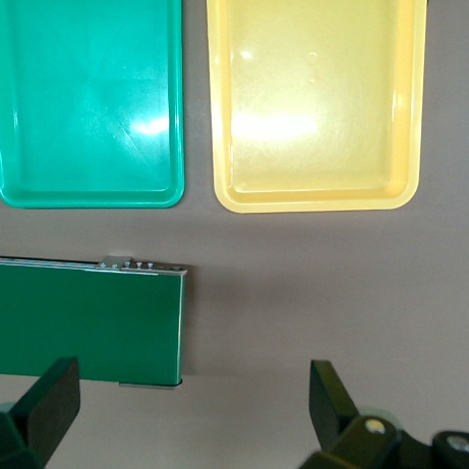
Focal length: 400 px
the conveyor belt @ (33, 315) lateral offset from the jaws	left 23.1 centimeters
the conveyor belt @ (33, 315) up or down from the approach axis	down
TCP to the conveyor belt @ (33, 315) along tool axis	33.1 centimeters
